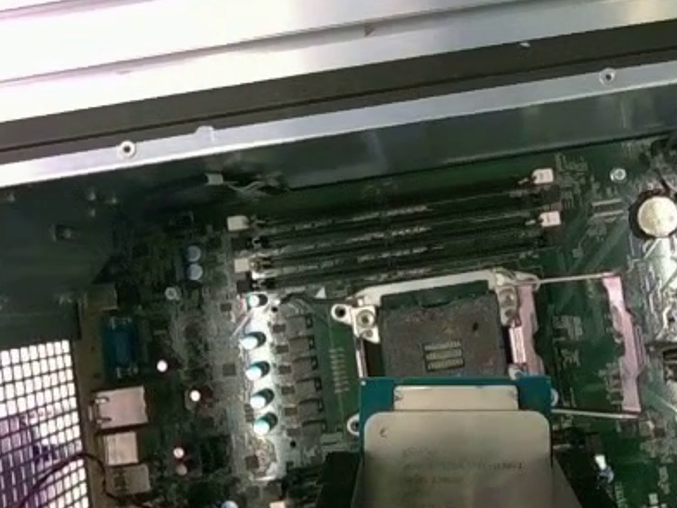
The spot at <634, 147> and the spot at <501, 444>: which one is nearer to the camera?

The spot at <501, 444>

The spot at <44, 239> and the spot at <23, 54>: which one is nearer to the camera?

The spot at <44, 239>

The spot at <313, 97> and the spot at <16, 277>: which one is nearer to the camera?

The spot at <313, 97>

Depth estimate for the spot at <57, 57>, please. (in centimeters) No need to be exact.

About 39 centimeters

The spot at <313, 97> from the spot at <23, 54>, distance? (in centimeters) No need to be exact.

About 27 centimeters

